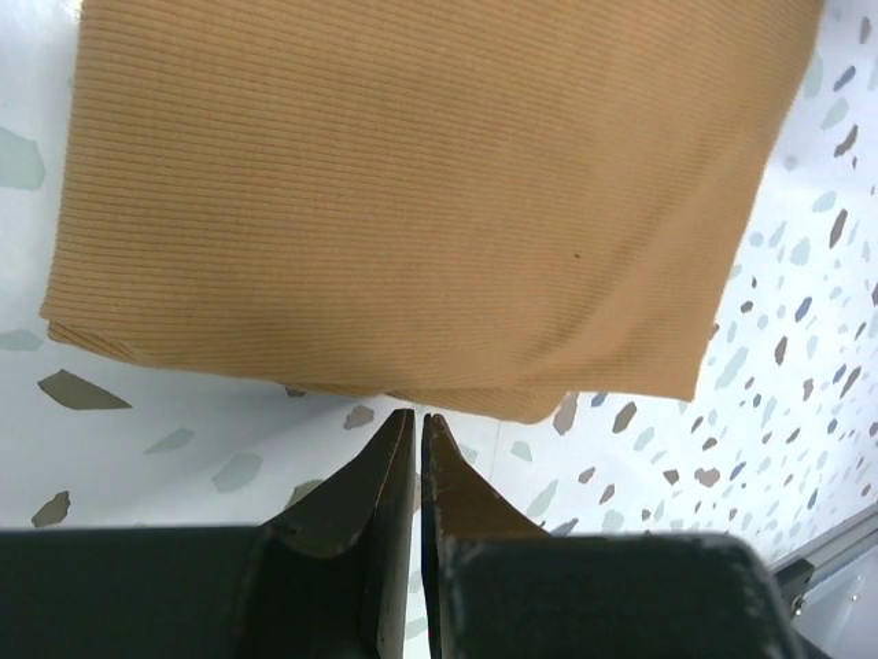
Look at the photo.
the tan cloth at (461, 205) left or right of hand: Right.
forward reach from the jaw tips to the tan cloth: 4.1 cm.
